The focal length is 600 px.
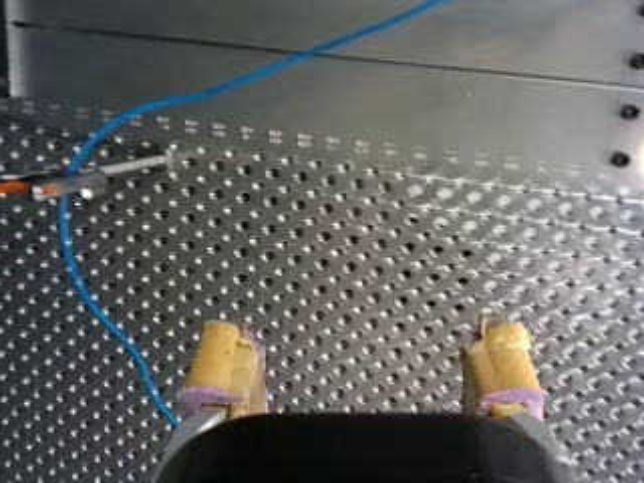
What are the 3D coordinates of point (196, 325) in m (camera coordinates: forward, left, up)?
(0.461, 0.094, -0.063)

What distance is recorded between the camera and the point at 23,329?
48.7 cm

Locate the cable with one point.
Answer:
(87, 294)

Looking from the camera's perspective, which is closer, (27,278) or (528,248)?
(528,248)

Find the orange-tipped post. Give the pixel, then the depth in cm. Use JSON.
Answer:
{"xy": [79, 184], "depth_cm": 30.9}

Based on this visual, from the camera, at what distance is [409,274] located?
42.9 cm

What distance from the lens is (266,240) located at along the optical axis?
0.437 m

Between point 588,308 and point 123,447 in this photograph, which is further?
point 123,447

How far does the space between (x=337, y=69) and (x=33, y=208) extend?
247 mm

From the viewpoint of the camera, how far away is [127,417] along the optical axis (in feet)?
1.607

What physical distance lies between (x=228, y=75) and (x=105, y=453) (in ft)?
1.042

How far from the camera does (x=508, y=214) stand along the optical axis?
1.322 feet

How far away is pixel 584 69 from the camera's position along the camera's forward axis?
0.375m

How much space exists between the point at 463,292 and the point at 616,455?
0.165 metres

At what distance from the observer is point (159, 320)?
46.8 cm

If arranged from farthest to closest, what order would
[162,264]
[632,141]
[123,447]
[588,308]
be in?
[123,447], [162,264], [588,308], [632,141]

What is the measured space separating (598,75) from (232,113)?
239mm

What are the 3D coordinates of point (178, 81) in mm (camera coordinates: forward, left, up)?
(423, 97, 109)

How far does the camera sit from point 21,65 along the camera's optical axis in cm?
44.0
